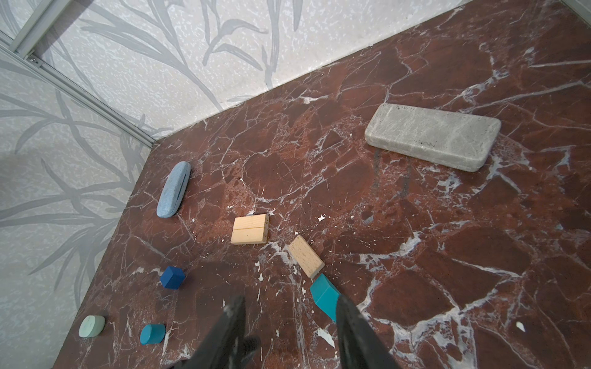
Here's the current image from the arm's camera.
| axial distance tip to the blue cube at (173, 275) | 24.1 centimetres |
| the blue cube at (173, 275) left/right from fingers | left 22.8 centimetres |
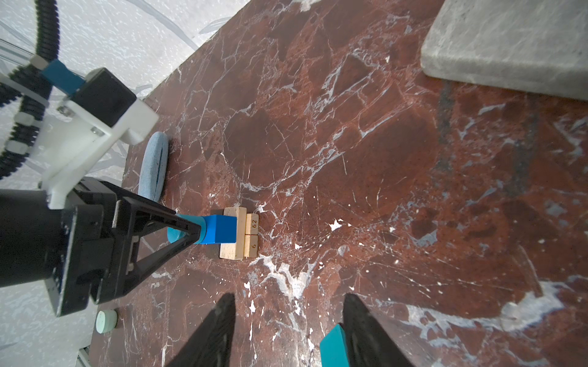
| axial distance tip to the teal block at (333, 347) | 3.8 centimetres |
| the teal block at (333, 347) left/right from fingers | right 4.2 centimetres |
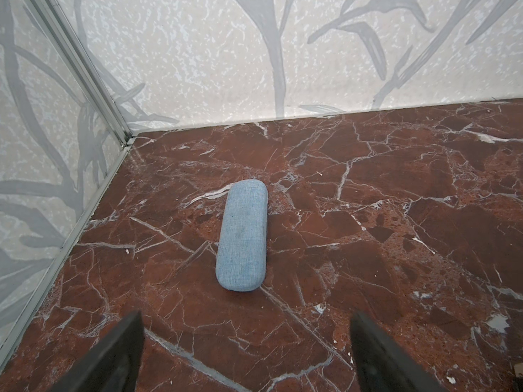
| axial distance tip to the grey-blue fabric case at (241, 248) | 17.2 centimetres |
| the grey-blue fabric case left/right from fingers | left 0.6 centimetres |
